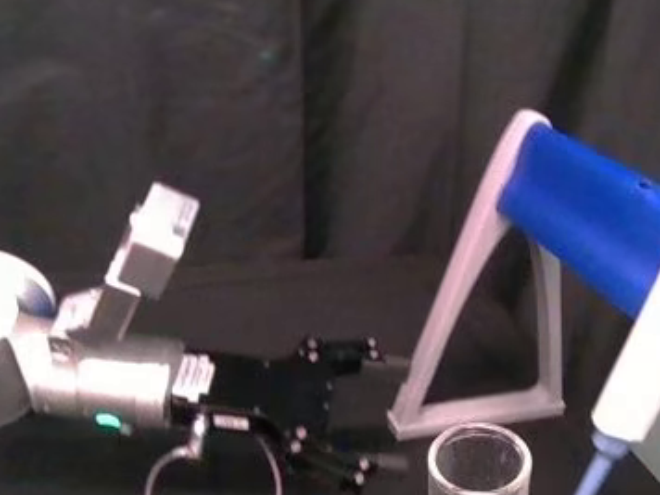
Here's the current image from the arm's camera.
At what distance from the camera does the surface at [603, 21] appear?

84.5 centimeters

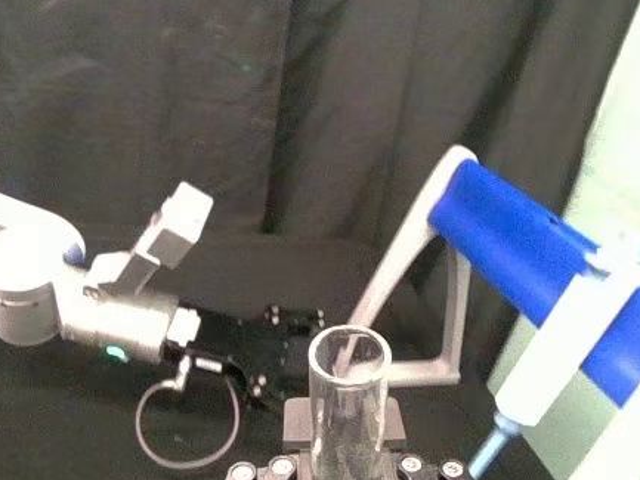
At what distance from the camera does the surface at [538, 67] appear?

86.2 centimeters

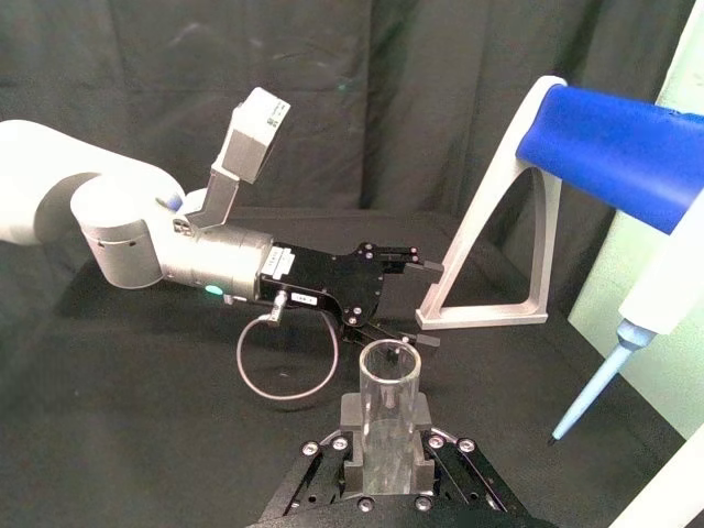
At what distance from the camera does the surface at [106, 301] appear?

48.8 centimeters

